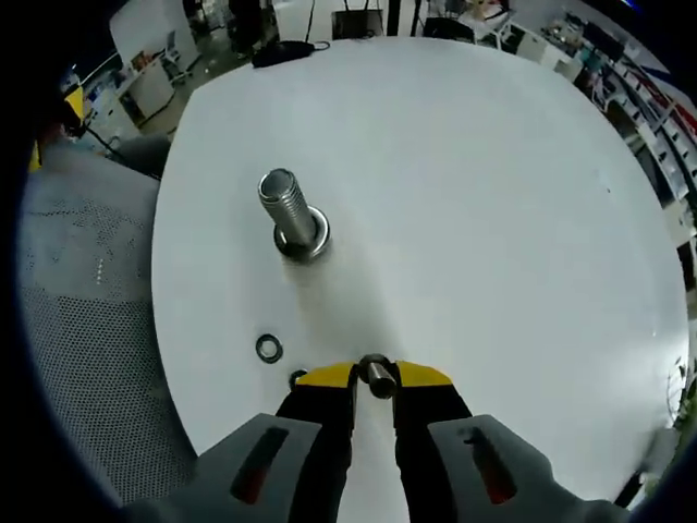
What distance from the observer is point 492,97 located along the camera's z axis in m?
0.234

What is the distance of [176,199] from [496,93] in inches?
17.77

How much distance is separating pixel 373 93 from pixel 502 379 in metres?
0.310

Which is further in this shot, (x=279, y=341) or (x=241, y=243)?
(x=241, y=243)

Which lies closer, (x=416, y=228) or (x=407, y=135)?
(x=416, y=228)

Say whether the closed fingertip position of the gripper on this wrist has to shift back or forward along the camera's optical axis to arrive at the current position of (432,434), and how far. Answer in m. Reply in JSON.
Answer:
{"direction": "back", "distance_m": 0.076}

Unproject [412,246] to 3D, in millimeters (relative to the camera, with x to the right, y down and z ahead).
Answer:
(34, -11, 156)

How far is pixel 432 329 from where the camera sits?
0.138m

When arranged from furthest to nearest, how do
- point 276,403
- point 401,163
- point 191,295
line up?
point 401,163 > point 191,295 > point 276,403

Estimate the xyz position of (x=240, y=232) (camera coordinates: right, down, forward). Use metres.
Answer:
(-0.096, -0.023, 0.160)

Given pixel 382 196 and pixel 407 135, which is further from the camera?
pixel 407 135

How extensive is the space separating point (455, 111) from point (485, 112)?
49mm

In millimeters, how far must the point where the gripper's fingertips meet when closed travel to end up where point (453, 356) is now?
47

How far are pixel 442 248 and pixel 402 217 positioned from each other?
0.121ft

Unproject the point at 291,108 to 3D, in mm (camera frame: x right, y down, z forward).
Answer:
(-82, -176, 211)

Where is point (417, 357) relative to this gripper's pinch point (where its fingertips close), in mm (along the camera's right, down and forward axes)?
(22, 4, 5)

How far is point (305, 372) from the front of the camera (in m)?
0.129

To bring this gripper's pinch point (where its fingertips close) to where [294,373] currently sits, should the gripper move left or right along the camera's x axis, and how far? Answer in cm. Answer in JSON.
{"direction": "left", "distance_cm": 5.5}

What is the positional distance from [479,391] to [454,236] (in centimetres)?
11.2

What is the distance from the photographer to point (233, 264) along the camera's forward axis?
0.498ft

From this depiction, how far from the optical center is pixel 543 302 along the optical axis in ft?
0.467

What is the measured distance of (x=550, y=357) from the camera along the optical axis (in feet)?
0.418

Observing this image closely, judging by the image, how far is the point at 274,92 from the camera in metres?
0.227

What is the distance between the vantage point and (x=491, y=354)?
0.431ft

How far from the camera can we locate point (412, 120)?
20.1 centimetres

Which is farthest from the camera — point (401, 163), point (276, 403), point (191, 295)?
point (401, 163)

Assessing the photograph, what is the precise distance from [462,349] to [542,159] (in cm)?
24.4
